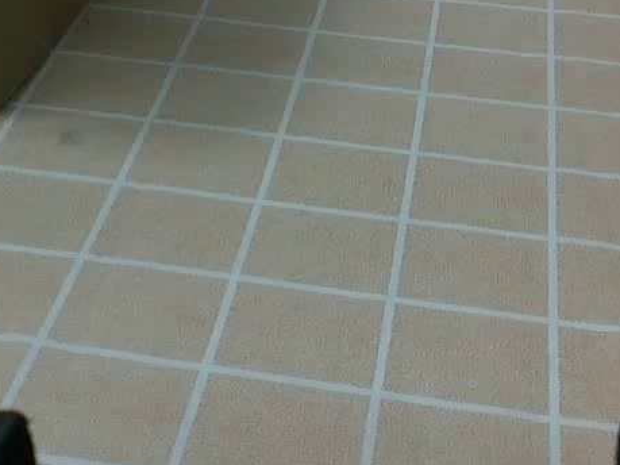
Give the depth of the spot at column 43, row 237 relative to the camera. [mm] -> 381mm
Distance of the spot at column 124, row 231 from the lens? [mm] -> 386mm
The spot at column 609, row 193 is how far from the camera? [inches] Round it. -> 16in
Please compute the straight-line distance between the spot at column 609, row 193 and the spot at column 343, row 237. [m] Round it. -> 0.10m
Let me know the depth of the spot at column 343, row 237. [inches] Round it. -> 15in
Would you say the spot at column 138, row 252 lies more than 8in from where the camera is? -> yes
